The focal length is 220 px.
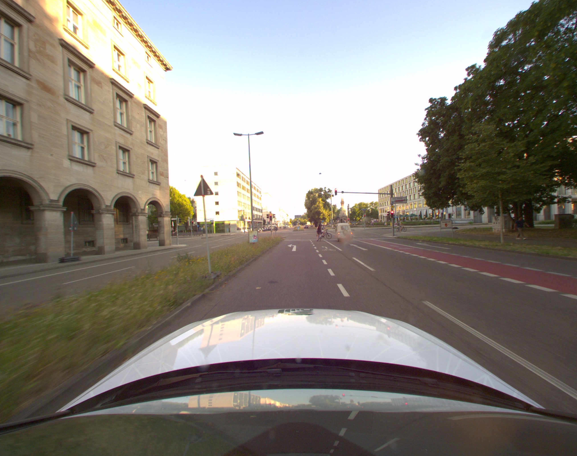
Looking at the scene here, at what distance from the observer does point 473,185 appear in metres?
12.7

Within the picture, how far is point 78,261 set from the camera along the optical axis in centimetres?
1352

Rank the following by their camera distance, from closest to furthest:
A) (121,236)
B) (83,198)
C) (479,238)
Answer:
(479,238), (83,198), (121,236)

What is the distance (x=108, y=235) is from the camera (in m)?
17.0

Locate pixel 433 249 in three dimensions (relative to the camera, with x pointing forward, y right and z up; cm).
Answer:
(1217, 827, -124)

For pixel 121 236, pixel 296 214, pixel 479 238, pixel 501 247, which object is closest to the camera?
pixel 501 247

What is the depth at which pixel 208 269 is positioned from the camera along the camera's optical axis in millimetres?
6491

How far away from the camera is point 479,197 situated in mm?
12432

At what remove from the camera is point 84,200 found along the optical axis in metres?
18.9

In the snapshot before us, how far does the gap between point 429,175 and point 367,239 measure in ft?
26.9

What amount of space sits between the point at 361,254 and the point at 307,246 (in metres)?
5.10

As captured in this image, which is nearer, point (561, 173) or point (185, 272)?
point (185, 272)

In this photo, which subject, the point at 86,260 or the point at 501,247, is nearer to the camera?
the point at 501,247

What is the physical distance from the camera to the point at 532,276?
19.4ft

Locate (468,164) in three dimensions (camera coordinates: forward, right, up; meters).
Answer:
(12.89, 10.97, 3.84)

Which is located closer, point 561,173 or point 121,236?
point 561,173

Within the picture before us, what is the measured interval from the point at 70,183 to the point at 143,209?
21.5 feet

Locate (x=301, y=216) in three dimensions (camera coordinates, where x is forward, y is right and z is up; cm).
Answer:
(6529, 410, 356)

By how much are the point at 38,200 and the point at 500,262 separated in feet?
76.7

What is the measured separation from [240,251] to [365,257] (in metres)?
6.02

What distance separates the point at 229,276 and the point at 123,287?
249 cm

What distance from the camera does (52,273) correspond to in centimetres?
1030

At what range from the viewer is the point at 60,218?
1373cm
